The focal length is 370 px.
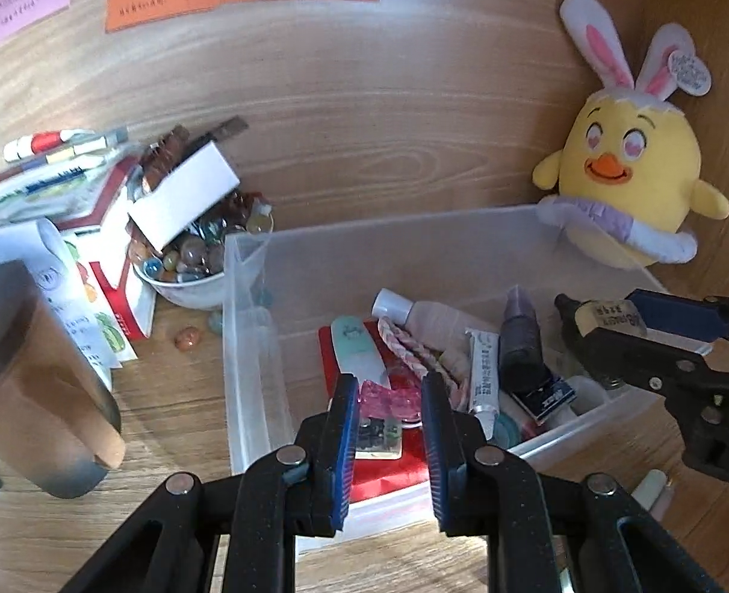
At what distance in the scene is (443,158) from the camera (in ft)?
1.068

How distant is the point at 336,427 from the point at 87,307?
189 mm

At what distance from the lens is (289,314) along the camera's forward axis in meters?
0.247

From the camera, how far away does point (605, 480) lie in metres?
0.060

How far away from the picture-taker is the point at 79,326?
17.9 cm

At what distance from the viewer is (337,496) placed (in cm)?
6.9

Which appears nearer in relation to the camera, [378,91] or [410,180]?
[378,91]

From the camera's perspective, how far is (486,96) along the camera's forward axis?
29.1 cm

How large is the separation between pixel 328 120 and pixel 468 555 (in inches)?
12.08

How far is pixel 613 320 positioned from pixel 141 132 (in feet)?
1.070

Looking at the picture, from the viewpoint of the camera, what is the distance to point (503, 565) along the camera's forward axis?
0.045 m

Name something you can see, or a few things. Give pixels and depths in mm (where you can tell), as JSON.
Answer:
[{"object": "clear plastic bin", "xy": [253, 337]}, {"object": "yellow chick plush", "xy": [626, 185], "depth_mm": 243}, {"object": "dark vial", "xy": [519, 341], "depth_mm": 194}, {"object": "tube", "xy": [483, 378], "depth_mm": 184}, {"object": "brown cup", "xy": [12, 373]}, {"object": "white bottle", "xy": [427, 316], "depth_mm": 235}]

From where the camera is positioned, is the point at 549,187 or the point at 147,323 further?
the point at 549,187

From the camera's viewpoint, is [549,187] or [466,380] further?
[549,187]

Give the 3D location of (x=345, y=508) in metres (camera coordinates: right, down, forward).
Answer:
(-0.005, 0.047, 0.072)

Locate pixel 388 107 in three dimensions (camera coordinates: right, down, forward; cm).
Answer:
(1.8, -15.6, 27.8)

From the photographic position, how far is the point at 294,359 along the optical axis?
9.13 inches

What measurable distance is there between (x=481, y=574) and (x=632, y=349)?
125 mm
